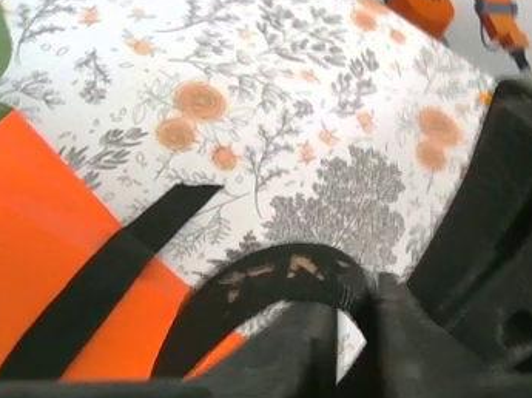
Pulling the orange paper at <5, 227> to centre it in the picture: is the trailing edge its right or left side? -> left
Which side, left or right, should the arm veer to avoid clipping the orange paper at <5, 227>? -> right
